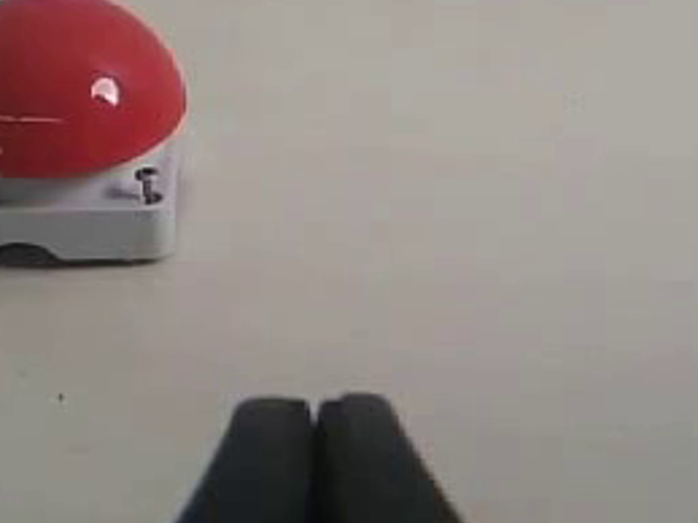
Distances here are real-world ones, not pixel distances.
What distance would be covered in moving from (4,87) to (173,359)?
98mm

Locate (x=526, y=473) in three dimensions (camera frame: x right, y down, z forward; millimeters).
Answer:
(48, 57, 372)

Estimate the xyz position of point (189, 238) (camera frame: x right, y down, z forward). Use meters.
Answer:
(-0.055, -0.008, 0.455)

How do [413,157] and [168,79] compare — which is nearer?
[168,79]

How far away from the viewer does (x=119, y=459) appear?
37.4 cm

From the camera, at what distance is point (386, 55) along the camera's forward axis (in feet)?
1.83

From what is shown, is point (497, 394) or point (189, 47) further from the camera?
point (189, 47)

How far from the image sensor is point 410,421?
387 millimetres

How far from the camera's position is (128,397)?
0.39 meters

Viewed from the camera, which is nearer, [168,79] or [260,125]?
[168,79]

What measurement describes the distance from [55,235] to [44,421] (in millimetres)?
70

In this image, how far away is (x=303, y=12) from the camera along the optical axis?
1.932 feet

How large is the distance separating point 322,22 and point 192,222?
0.517 ft

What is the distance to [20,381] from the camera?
0.40 metres

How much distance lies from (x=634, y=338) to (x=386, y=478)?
0.33 metres

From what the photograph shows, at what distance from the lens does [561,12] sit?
1.935 ft

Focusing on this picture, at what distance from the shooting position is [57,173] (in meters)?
0.41

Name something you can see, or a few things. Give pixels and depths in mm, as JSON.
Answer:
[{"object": "red button", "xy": [49, 87], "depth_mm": 399}]
